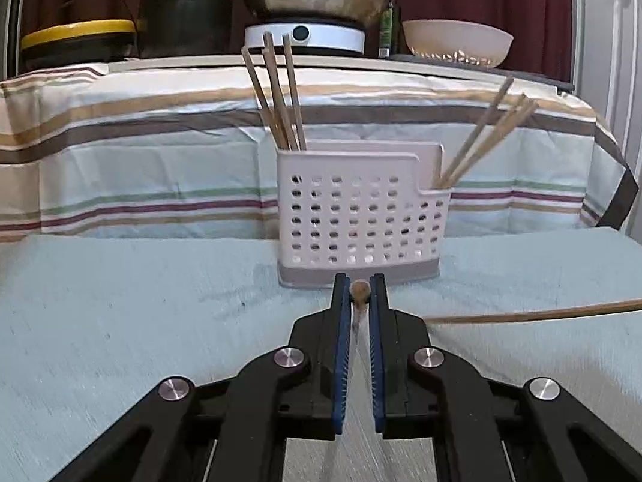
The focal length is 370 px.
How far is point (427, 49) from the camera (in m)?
0.668
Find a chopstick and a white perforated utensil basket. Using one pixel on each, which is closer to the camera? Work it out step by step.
Chopstick: at (288, 43), depth ≈ 28.7 cm
White perforated utensil basket: at (361, 209), depth ≈ 36.5 cm
Comparison: 28.7 < 36.5
Closer to the camera: chopstick
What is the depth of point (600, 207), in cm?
64.9
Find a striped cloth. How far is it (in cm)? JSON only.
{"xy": [84, 149], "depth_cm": 48.1}
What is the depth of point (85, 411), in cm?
17.5
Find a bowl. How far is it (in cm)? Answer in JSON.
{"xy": [431, 38], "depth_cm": 64.9}
